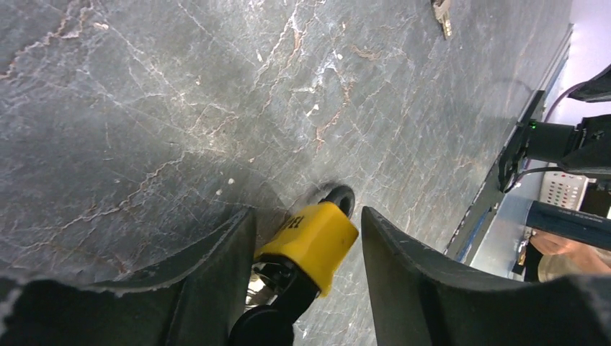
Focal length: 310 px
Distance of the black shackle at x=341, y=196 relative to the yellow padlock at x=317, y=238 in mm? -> About 56 millimetres.
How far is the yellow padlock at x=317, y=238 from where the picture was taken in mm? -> I'd estimate 134 millimetres.
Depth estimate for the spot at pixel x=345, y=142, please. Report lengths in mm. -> That's 192 millimetres.
